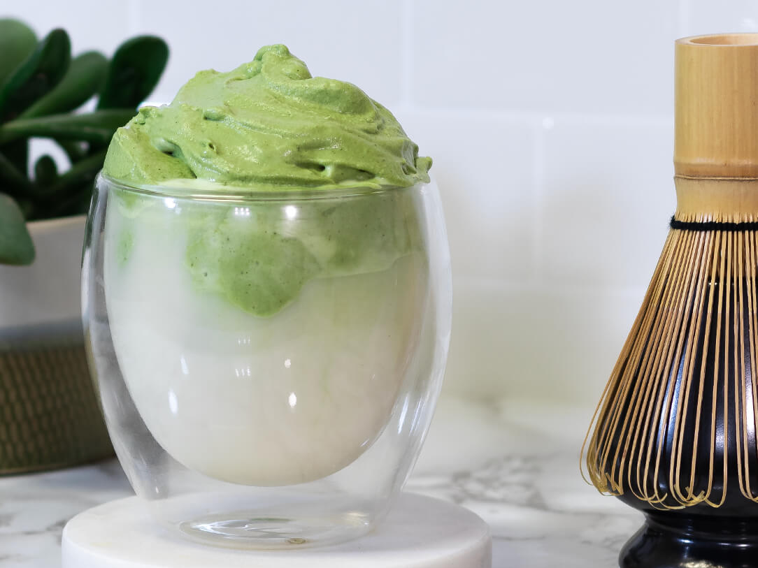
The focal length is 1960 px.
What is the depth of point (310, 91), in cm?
45.8
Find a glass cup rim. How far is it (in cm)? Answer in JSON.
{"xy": [256, 192], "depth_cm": 44.7}
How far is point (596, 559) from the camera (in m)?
0.496
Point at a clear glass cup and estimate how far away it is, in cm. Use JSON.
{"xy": [268, 351], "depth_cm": 45.1}
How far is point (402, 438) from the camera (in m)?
0.485
